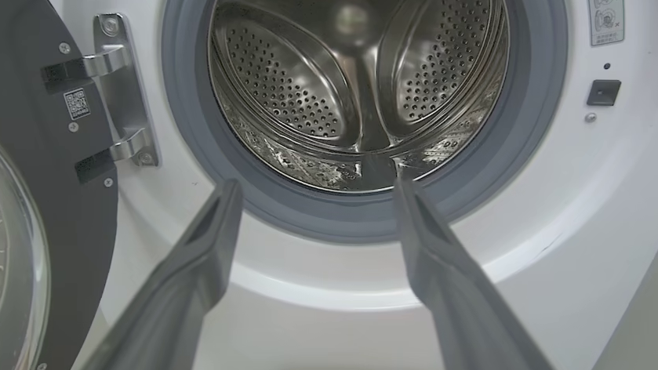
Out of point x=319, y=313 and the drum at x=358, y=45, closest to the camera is point x=319, y=313.
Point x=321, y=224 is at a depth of 41.1 cm.
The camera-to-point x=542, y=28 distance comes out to 29.3 cm.
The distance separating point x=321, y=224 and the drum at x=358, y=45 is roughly 39.8 cm.
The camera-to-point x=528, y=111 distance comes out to 33.1 cm.
